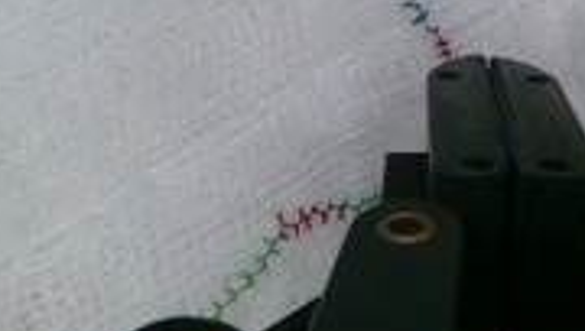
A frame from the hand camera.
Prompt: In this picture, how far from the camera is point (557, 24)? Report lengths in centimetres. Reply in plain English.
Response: In this image, the depth of point (557, 24) is roughly 10.4 centimetres.

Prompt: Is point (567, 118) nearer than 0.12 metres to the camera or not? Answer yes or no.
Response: Yes.

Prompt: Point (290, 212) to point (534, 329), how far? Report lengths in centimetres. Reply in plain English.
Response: From point (290, 212) to point (534, 329) it is 3.7 centimetres.

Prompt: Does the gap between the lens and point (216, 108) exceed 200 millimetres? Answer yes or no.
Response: No.

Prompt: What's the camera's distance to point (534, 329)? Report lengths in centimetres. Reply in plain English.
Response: The z-distance from the camera to point (534, 329) is 7.7 centimetres.

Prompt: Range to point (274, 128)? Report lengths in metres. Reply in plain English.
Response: Point (274, 128) is at a depth of 0.103 metres.

